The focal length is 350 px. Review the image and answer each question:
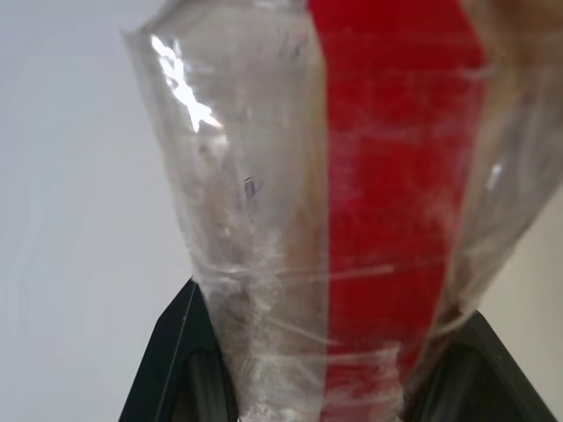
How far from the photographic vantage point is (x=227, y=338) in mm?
65

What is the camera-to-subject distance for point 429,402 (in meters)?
0.069

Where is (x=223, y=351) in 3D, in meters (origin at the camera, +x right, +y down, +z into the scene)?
(-0.011, 0.026, 0.065)

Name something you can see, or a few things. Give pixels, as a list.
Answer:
- red label strip (397, 175)

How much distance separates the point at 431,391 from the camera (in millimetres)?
69

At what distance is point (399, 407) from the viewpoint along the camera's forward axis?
68 millimetres

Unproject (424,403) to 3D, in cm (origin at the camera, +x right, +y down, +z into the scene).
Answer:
(2.8, 3.8, 6.9)

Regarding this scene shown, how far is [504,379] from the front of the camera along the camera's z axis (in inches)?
2.44

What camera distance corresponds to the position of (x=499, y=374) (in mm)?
63

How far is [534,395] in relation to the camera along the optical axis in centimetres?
6.2

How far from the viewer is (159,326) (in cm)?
7.0
